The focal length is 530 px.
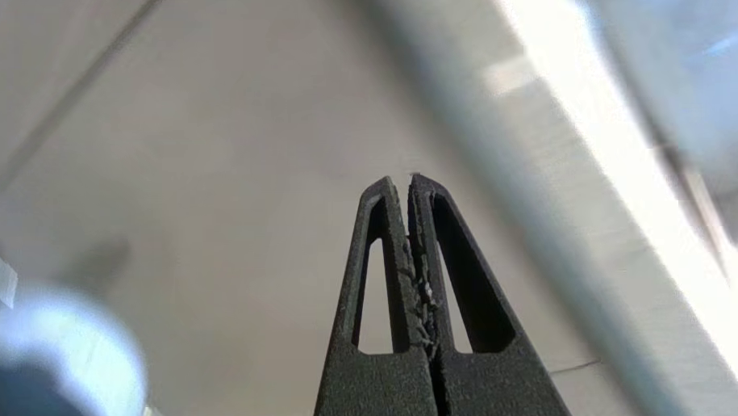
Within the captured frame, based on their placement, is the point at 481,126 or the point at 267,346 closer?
the point at 481,126

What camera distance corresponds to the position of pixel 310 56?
27.3 centimetres

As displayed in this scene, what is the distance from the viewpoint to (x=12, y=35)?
0.31m

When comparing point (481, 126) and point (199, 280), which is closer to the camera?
point (481, 126)

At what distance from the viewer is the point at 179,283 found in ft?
1.34

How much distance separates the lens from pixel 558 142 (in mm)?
250

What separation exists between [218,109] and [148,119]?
0.05 m

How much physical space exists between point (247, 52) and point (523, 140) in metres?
0.15

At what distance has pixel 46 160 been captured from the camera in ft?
1.21

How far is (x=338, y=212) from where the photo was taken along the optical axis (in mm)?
328

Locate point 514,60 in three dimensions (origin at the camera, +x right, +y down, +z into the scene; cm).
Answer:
(6.4, -6.5, 23.4)

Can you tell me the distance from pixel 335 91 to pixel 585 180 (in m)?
0.14

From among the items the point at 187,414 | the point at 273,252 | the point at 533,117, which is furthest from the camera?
the point at 187,414

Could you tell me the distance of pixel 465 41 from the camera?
0.765 ft

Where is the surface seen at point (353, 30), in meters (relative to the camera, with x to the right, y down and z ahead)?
(-0.008, -0.087, 0.259)

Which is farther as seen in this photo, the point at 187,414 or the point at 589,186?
the point at 187,414

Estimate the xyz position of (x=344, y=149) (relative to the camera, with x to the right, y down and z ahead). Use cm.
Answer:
(-1.4, -3.3, 30.0)

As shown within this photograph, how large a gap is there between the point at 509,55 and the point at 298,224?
17.3cm

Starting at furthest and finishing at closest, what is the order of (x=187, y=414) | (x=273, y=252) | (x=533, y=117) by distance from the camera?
(x=187, y=414) > (x=273, y=252) > (x=533, y=117)

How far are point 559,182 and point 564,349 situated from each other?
13.8 cm

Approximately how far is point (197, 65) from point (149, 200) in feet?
0.39

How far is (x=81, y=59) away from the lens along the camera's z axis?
31.2 cm

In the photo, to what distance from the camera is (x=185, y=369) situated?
1.586ft
